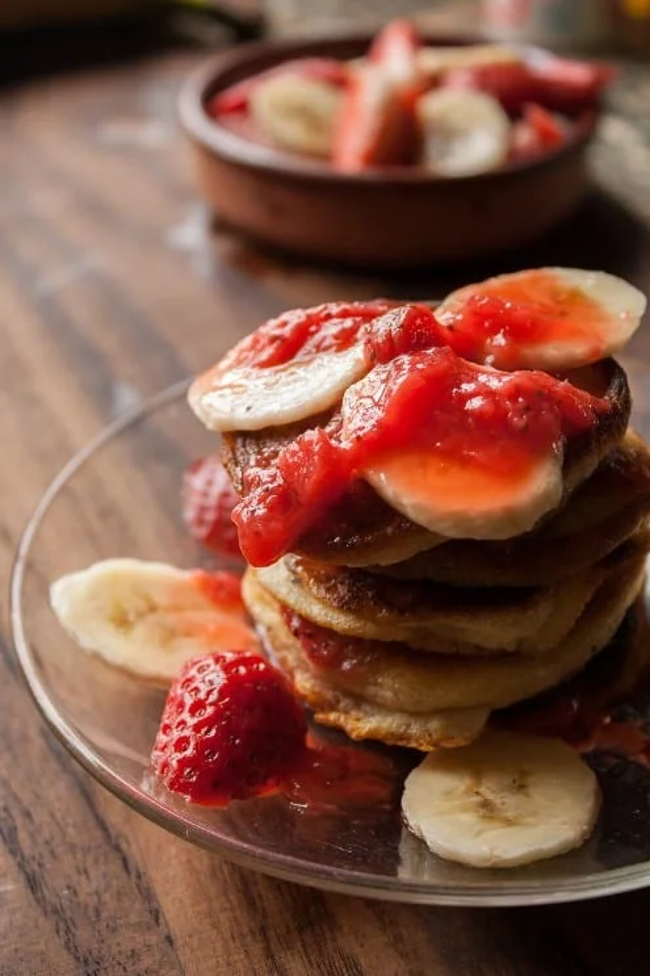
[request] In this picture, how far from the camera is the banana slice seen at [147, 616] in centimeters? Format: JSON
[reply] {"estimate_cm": 36.9}
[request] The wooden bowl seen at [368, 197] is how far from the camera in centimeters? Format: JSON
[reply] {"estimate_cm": 51.1}
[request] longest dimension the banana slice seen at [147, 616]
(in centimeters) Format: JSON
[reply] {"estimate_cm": 4.3}
